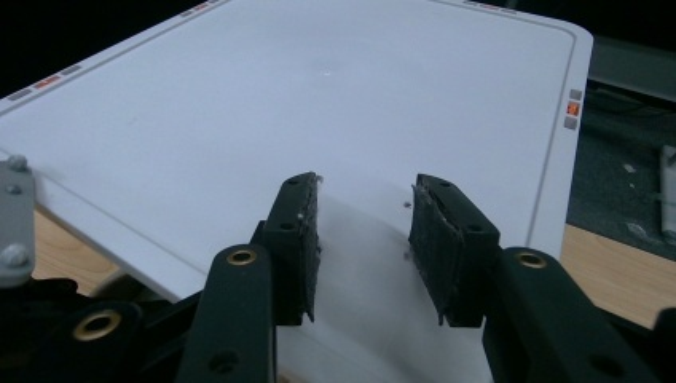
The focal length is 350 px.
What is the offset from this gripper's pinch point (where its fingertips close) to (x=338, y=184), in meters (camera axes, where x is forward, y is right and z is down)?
(0.037, -0.008, -0.009)

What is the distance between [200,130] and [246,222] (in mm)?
63

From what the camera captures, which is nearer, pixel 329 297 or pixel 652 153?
pixel 329 297

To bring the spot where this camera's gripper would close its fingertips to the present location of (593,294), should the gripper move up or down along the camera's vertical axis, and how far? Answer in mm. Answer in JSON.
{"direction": "down", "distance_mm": 77}

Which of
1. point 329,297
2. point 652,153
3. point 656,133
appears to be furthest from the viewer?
point 656,133

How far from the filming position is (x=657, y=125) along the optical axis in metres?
1.38

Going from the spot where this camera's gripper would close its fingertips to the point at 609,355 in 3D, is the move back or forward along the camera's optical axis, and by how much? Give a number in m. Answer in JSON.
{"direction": "back", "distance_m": 0.065}

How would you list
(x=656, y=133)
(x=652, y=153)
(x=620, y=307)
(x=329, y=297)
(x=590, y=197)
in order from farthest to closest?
(x=656, y=133) > (x=652, y=153) > (x=590, y=197) > (x=620, y=307) > (x=329, y=297)

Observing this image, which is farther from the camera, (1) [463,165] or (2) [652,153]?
(2) [652,153]

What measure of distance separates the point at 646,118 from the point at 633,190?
478 mm

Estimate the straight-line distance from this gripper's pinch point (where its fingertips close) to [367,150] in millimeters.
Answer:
61

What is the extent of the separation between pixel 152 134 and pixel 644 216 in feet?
4.58

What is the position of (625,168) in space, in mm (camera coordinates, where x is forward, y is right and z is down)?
(1220, 1024, -81)

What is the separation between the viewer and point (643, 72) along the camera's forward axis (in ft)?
4.63

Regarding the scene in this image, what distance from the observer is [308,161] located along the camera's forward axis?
0.16m

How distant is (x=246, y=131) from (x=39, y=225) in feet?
0.93

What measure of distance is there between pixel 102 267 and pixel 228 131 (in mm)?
213

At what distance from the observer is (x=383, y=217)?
5.26 inches

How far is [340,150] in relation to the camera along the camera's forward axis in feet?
0.55

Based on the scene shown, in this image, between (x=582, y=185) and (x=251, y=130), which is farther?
(x=582, y=185)

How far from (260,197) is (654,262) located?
34.9cm

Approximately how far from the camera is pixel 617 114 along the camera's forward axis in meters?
1.44

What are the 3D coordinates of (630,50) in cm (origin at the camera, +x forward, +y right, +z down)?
(147.5, 125.5, -60.3)

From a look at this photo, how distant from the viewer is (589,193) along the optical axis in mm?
1145

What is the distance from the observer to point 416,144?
6.67 inches

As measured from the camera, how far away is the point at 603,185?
3.837 ft

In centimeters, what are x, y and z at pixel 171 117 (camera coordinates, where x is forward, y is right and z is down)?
(17.4, -8.4, -3.7)
